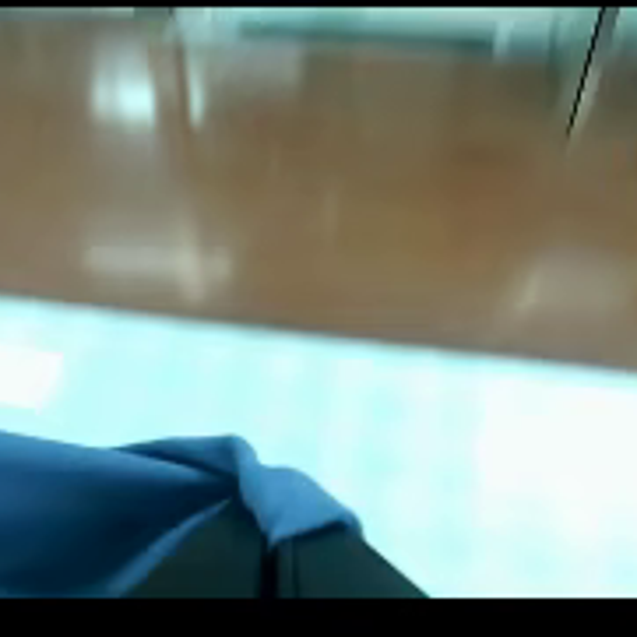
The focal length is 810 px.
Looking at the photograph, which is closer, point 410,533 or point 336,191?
point 410,533

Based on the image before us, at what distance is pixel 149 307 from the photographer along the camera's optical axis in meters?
0.94

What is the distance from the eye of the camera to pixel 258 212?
3.465 ft

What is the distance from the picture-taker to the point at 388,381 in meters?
0.87

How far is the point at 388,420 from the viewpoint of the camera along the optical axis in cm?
83.3

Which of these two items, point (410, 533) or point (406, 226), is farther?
point (406, 226)

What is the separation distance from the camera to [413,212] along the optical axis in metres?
1.06

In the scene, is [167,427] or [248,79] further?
[248,79]

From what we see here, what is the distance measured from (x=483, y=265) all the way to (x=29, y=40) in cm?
86.4

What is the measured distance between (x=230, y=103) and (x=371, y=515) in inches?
28.18

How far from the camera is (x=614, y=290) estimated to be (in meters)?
0.97

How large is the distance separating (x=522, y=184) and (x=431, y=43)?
0.37 meters

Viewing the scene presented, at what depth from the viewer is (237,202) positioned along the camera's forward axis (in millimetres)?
1071

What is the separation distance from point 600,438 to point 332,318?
310mm

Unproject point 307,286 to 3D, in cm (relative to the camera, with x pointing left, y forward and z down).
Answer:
(1.3, 96.5, -3.8)

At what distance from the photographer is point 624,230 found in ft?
3.43

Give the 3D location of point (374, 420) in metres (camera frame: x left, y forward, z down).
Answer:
(-0.058, 0.832, 0.105)

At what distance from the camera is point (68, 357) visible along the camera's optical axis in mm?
877

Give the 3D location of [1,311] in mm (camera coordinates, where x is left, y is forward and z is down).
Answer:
(370, 923, -9)

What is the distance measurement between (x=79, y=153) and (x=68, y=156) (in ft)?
0.05

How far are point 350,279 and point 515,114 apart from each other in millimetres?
429
